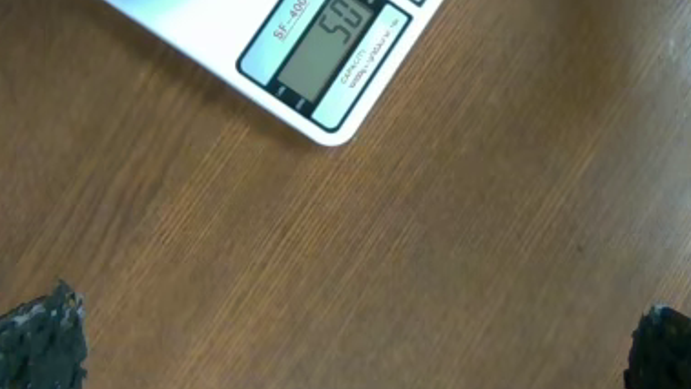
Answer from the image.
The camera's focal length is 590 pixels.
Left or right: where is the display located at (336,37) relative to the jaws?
left
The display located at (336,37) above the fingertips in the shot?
yes
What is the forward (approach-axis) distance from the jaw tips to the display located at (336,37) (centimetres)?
19.6
